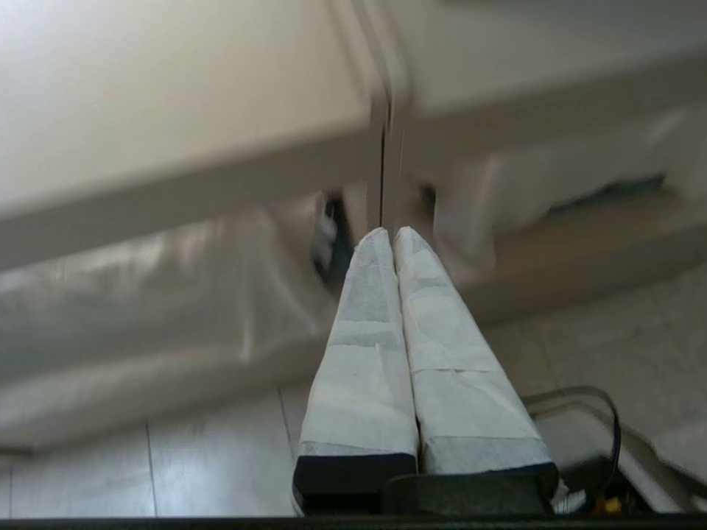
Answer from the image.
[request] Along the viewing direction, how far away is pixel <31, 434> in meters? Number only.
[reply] 0.924
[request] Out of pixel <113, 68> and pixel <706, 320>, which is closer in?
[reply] pixel <113, 68>
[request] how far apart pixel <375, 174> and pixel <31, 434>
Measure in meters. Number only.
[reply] 0.902
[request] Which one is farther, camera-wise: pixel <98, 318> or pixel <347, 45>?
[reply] pixel <98, 318>
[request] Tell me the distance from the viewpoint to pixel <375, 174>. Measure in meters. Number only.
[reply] 0.460
